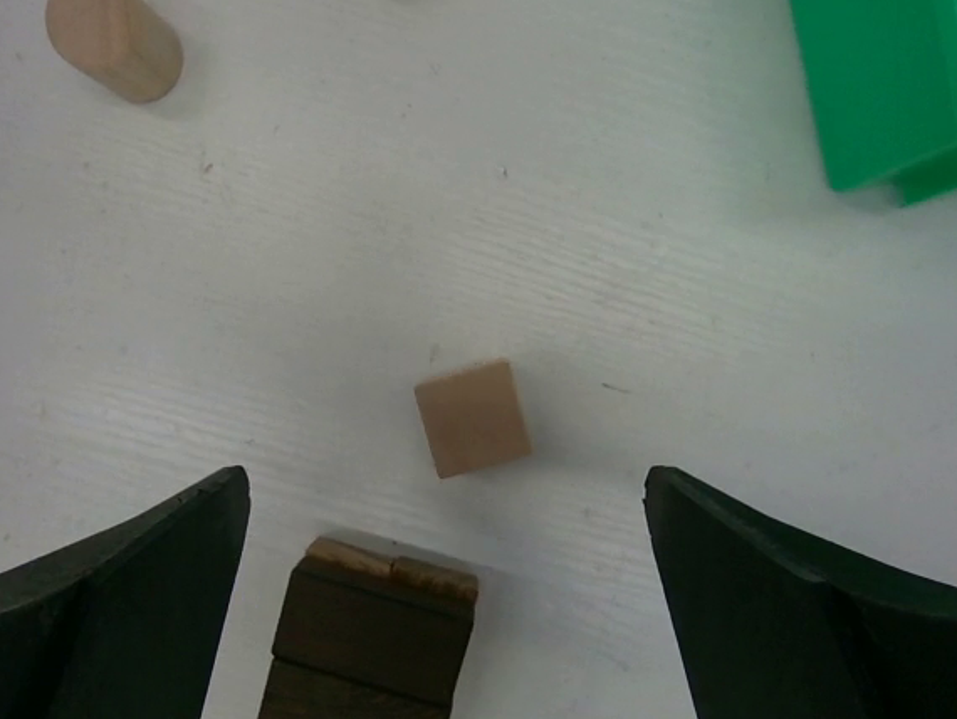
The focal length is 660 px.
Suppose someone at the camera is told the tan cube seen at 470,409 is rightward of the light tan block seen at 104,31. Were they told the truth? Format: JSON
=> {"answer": "yes"}
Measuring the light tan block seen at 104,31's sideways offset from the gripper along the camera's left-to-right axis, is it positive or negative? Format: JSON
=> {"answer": "negative"}
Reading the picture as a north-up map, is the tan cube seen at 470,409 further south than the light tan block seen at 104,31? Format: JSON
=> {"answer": "yes"}
